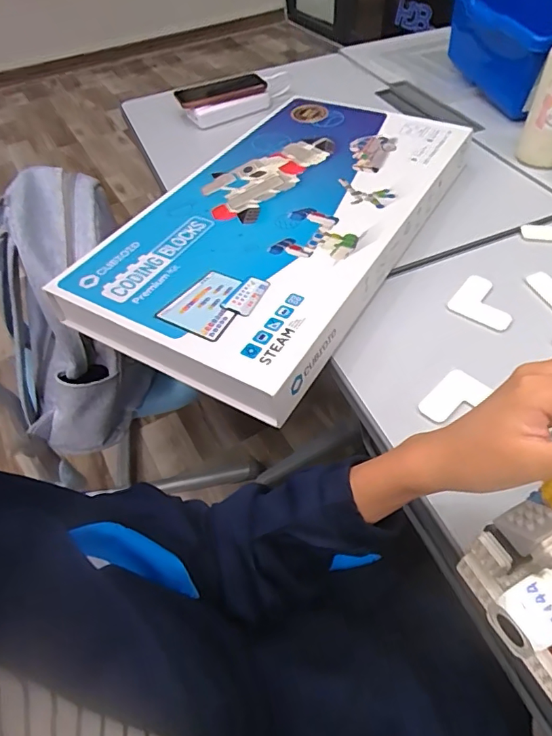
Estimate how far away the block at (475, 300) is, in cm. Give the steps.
Edge pixels: (453, 295), (512, 323)
Real span: about 7.3 cm
Span in pixels = sqrt((512 - 453)^2 + (323 - 295)^2) = 65 px
Focal length: about 490 px
Distance = focal length * real span / span in pixels = 490 * 7.3 / 65 = 55.0 cm
